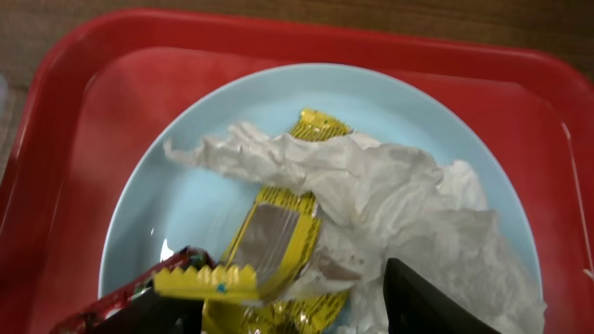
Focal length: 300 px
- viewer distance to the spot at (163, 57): 163 millimetres
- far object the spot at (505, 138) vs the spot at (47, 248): the spot at (505, 138)
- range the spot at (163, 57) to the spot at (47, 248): 108 millimetres
